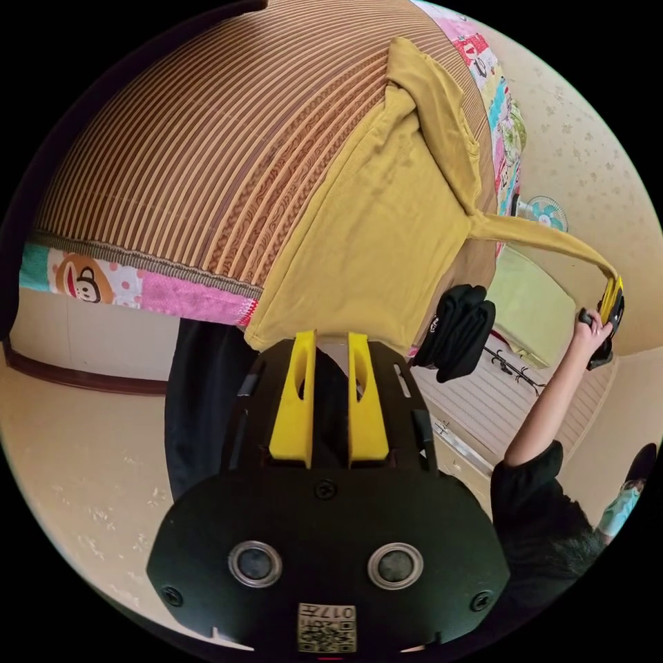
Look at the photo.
1. camera to pixel (309,184) distance pls
No need to be exact.
The camera is 19 cm from pixel (309,184).
2. camera to pixel (173,245) distance pls
No need to be exact.
The camera is 14 cm from pixel (173,245).
3. camera to pixel (291,178) distance pls
No need to be exact.
The camera is 17 cm from pixel (291,178).
4. camera to pixel (349,326) distance pls
No need to be exact.
The camera is 34 cm from pixel (349,326).
5. camera to pixel (204,232) distance pls
No need to be exact.
The camera is 15 cm from pixel (204,232).
6. camera to pixel (198,195) distance pls
No need to be exact.
The camera is 13 cm from pixel (198,195).
